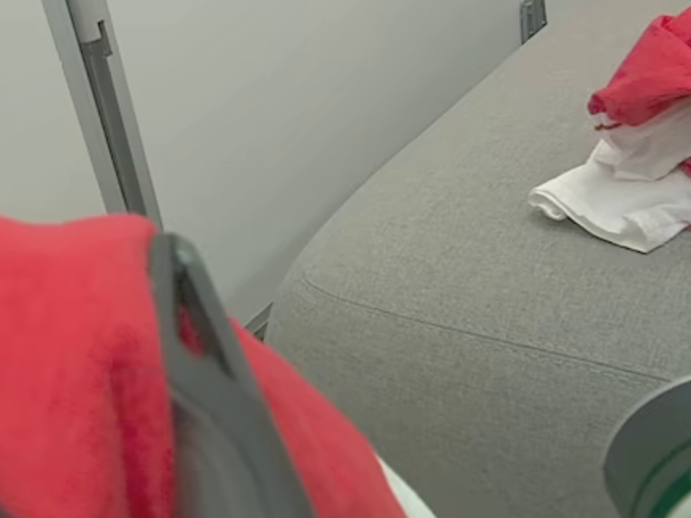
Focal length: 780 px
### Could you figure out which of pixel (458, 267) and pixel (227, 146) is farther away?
pixel (227, 146)

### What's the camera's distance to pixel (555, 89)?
729mm

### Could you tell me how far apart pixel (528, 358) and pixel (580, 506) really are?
84mm

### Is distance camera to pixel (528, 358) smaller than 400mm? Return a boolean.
false

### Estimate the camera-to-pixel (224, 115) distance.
873mm

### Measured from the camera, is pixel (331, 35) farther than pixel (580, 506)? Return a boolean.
true

